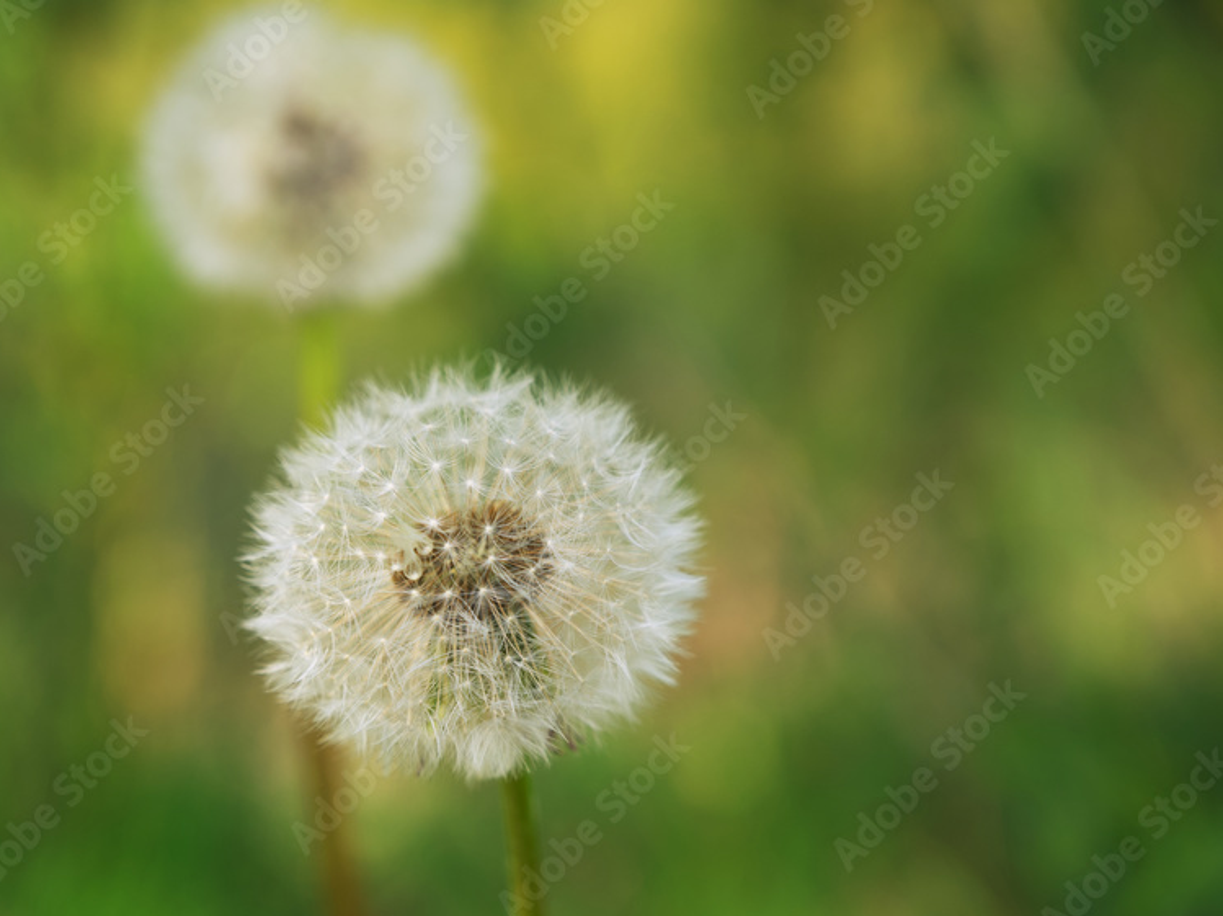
Query: Measure longest side of the seed head center at <475, 564>. (Unit: cm)
Result: approx. 1.5 centimeters
Query: Give the depth of the seed head center at <475, 564> relative to the camera. (Unit: cm)
Result: approx. 14.1 centimeters
Query: i need the depth for the white dandelion puff at <474, 570>
(Unit: cm)
Result: approx. 14.1 centimeters
Query: What does the white dandelion puff at <474, 570> measure across, in cm?
Result: approx. 4.5 centimeters
